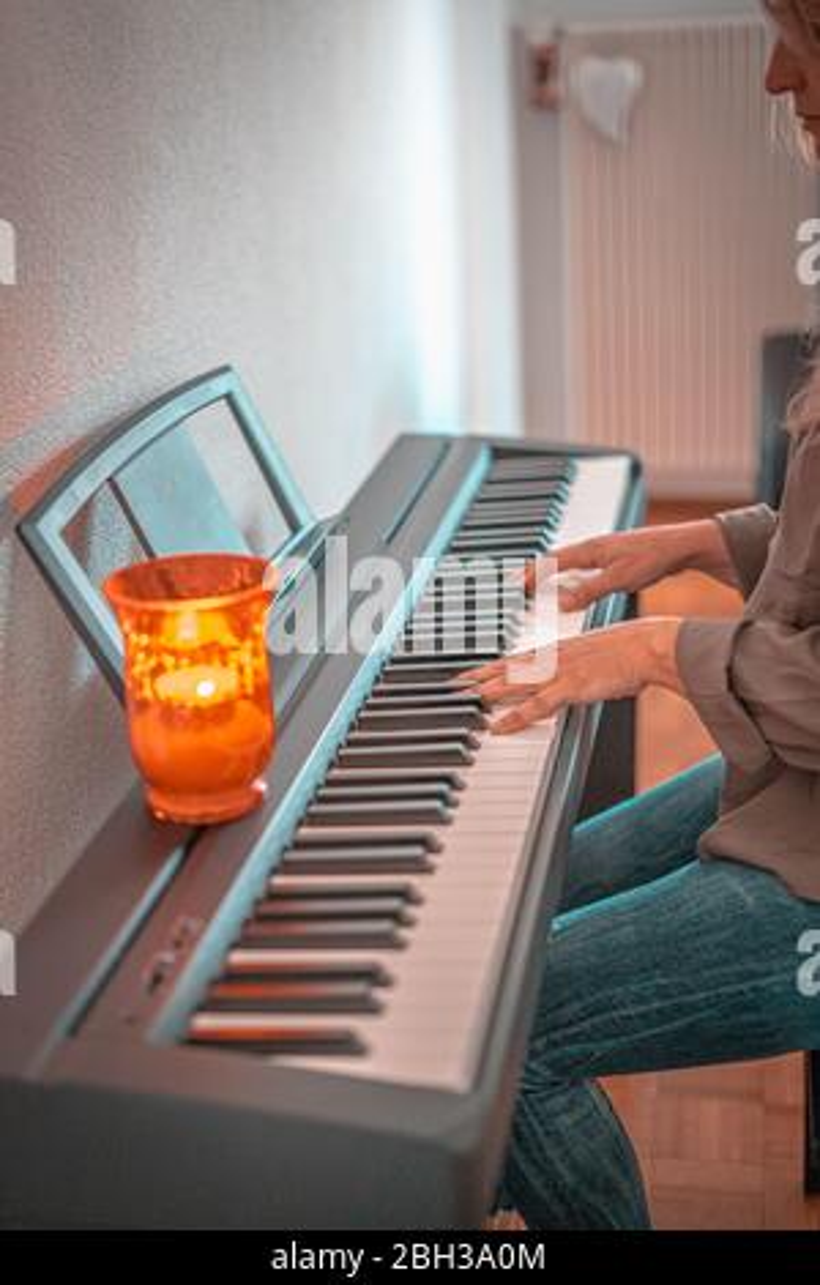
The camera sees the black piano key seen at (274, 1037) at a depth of 1.75 m.
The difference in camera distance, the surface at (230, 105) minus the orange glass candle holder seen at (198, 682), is 0.69 m.
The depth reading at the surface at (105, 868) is 1.94 m.
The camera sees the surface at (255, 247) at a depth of 2.71 m.
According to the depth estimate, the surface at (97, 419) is 2.28 m from the camera.
